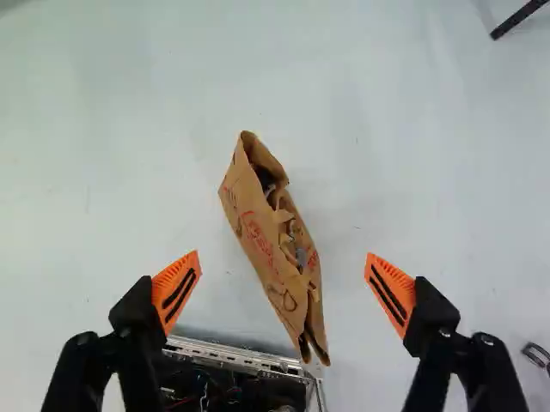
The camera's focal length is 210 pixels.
Tell me the distance from the viewpoint to the point at (214,196). Roughly is fine. Reply in plain English. Answer: Judging by eye, the point at (214,196) is 0.62 m from the camera.
Tell me the distance from the viewpoint to the point at (62,294). Roughly is fine. Reply in plain English. Answer: Judging by eye, the point at (62,294) is 0.64 m from the camera.
Tell me the distance from the viewpoint to the point at (70,118). Roughly is fine. Reply in plain English. Answer: Judging by eye, the point at (70,118) is 0.59 m from the camera.
Tell me the distance from the viewpoint to the point at (161,106). Roughly is fine. Reply in plain English. Answer: Judging by eye, the point at (161,106) is 0.59 m from the camera.
Tell me the distance from the viewpoint to the point at (70,68). Roughly is fine. Reply in plain English. Answer: Judging by eye, the point at (70,68) is 0.58 m from the camera.
Tell me the distance from the viewpoint to the point at (348,252). Roughly is fine. Reply in plain English. Answer: Judging by eye, the point at (348,252) is 0.64 m from the camera.
Say the depth of the point at (108,74). Roughly is fine. Reply in plain English. Answer: In camera coordinates, the point at (108,74) has a depth of 0.58 m.
